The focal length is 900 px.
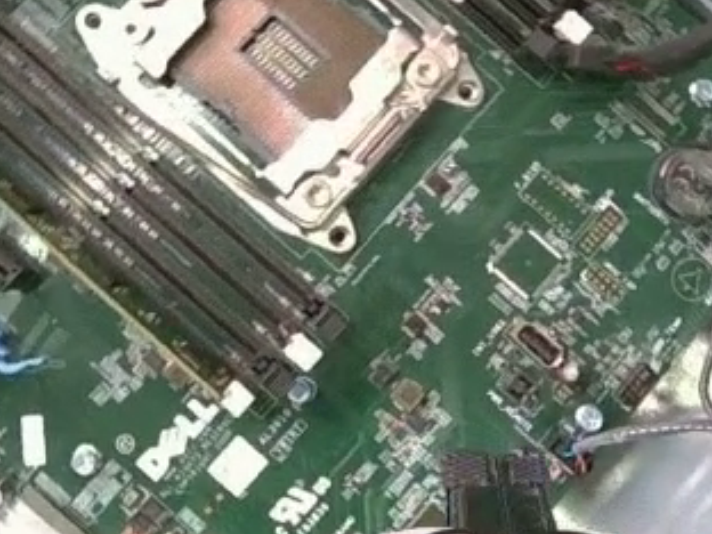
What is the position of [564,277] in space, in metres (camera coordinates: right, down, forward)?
(0.061, 0.003, 0.257)

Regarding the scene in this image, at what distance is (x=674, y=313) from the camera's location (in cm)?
25.6

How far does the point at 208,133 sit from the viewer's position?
260 millimetres

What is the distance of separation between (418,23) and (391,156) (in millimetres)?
40

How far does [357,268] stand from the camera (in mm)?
259

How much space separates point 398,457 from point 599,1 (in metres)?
0.14

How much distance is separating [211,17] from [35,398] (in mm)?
118

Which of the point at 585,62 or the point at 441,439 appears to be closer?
the point at 585,62

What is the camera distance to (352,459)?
10.16 inches

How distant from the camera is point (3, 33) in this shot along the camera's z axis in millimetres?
258

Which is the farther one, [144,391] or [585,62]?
[144,391]

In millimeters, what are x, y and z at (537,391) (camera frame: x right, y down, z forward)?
(52, 35, 256)

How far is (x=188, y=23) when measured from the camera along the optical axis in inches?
10.11

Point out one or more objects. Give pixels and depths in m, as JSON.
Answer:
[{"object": "green motherboard", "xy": [464, 188], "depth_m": 0.258}]

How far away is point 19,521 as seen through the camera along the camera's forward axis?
0.825ft

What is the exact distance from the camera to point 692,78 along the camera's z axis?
257mm

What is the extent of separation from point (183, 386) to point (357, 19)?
115 mm
